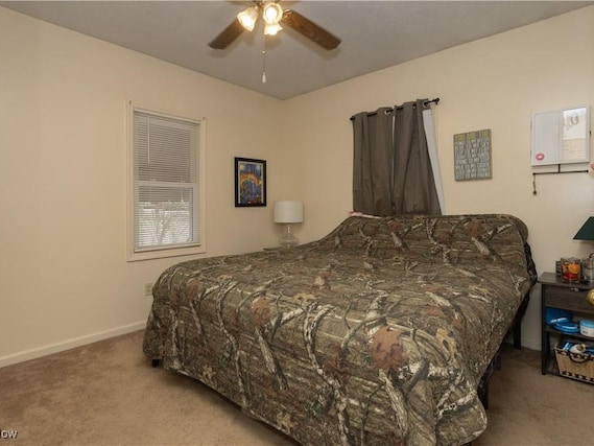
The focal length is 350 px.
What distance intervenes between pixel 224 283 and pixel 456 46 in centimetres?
289

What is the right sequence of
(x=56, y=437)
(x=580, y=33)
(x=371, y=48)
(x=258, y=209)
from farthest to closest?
(x=258, y=209) > (x=371, y=48) > (x=580, y=33) > (x=56, y=437)

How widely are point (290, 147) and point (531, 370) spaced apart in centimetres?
333

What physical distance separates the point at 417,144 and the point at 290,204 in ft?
4.97

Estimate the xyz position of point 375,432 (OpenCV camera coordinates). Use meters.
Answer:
(0.28, 0.75, 1.25)

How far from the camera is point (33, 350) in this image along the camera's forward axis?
2.59 m

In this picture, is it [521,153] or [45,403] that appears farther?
[521,153]

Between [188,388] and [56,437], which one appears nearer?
[56,437]

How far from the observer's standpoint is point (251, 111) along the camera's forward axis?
4.18 m

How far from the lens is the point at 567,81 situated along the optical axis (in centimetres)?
262

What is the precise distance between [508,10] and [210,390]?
334cm

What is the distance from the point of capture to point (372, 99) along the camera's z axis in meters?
3.71

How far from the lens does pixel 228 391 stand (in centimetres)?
182

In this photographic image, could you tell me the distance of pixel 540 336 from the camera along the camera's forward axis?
2779 mm

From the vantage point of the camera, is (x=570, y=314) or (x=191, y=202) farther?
(x=191, y=202)

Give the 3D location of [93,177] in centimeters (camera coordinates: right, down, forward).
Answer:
(-170, -38, 291)

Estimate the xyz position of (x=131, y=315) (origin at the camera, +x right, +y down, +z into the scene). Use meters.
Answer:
(-1.51, 0.84, 3.17)

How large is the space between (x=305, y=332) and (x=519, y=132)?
252 centimetres

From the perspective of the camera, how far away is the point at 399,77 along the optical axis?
3503mm

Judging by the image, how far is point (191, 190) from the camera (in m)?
3.61

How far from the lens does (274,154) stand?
14.6 feet

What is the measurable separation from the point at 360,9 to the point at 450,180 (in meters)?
1.63

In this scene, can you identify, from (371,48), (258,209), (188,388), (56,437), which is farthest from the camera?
(258,209)
